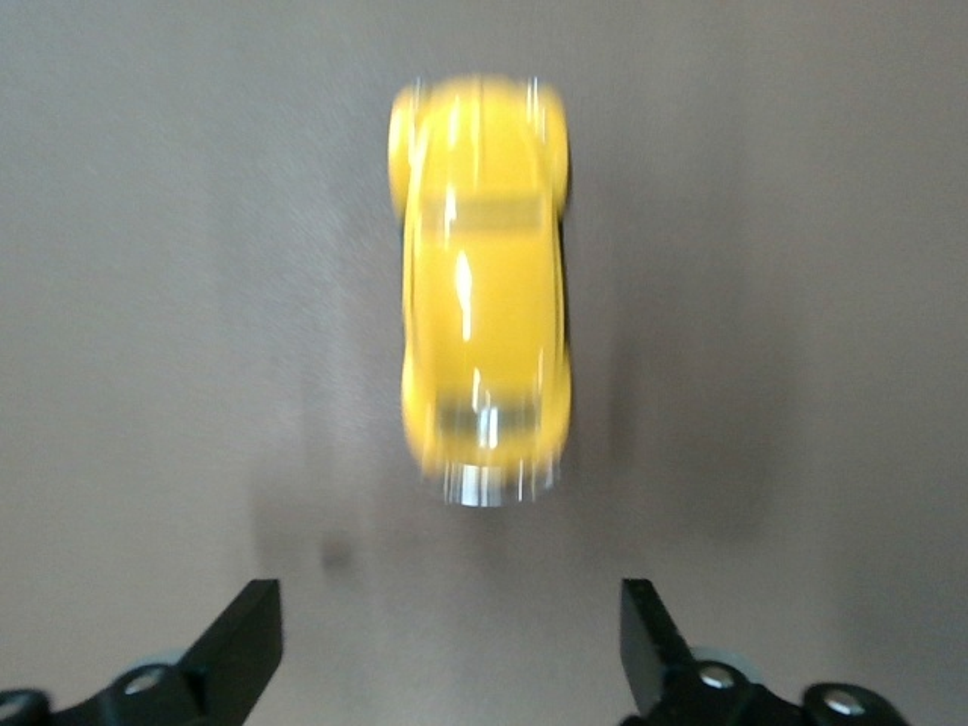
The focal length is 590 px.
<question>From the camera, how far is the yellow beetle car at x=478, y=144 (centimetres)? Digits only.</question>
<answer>13.5</answer>
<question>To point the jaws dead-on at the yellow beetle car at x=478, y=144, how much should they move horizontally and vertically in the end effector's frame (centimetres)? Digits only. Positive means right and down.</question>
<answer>+0.8, -11.6</answer>
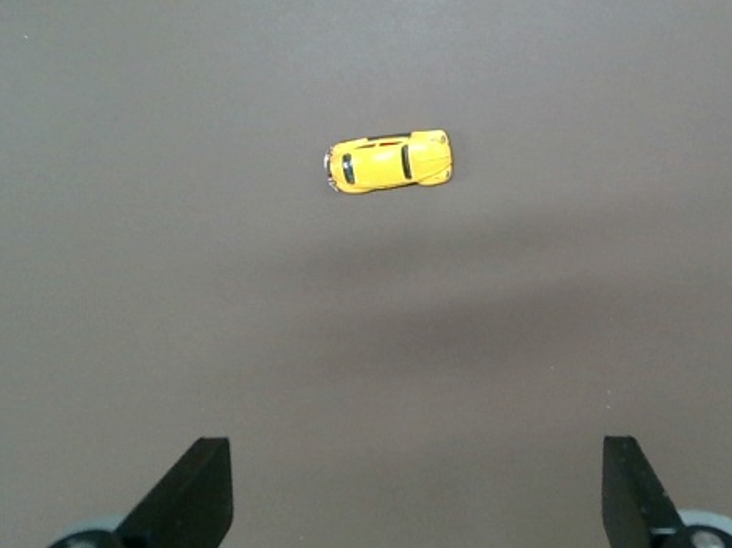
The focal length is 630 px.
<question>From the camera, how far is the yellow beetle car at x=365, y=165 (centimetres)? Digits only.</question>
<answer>53.3</answer>
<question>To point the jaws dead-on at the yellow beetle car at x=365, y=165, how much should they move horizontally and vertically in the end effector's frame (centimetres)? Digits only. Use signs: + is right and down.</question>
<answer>-6.9, -6.6</answer>
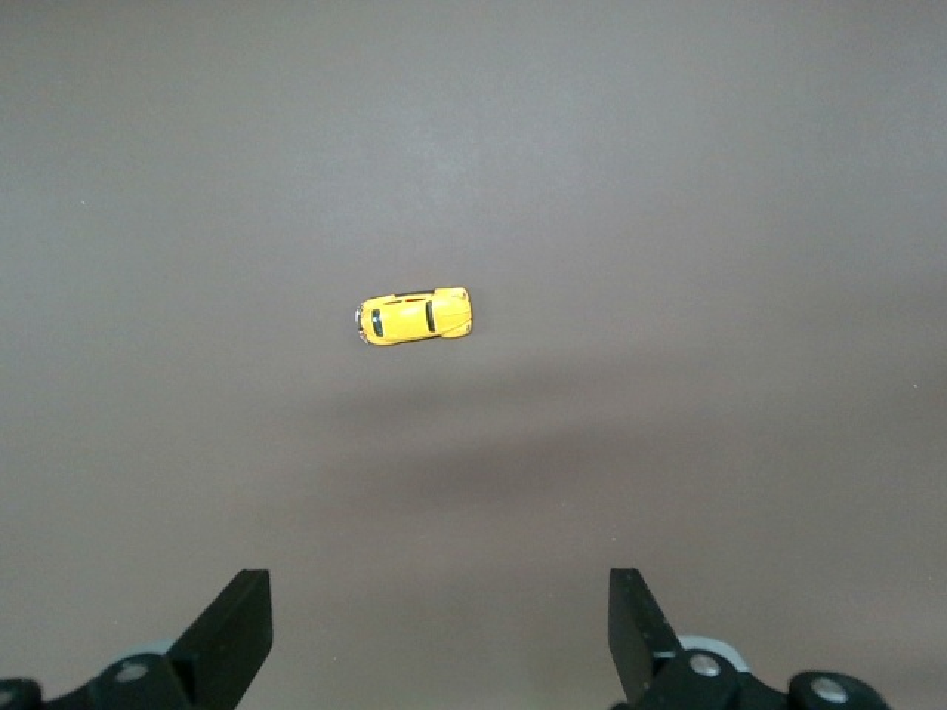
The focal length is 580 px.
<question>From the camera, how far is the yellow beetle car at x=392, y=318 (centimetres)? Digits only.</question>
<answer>53.2</answer>
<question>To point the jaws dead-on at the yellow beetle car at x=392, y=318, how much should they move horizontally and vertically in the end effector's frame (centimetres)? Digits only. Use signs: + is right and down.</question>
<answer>-6.9, -6.9</answer>
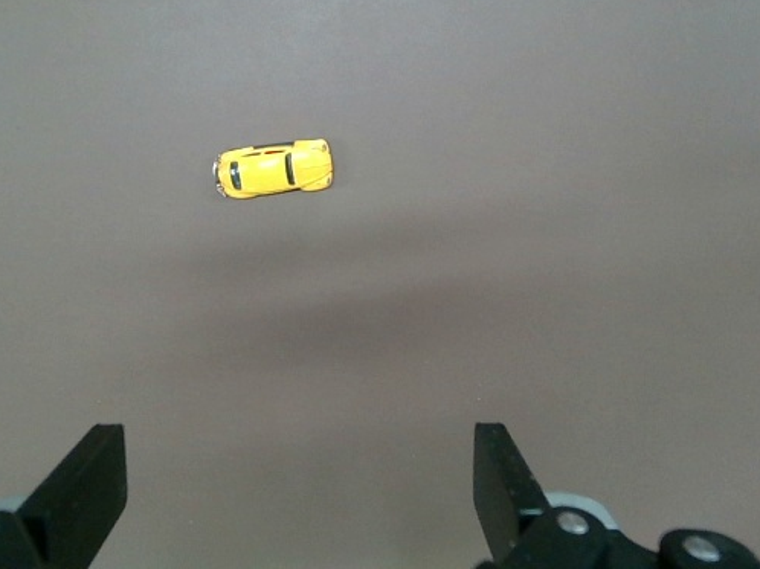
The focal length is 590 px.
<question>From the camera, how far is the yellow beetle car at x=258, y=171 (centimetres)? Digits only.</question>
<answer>53.5</answer>
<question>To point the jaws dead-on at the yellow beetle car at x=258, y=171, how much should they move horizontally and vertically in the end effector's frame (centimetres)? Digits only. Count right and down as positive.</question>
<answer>-6.3, -6.4</answer>
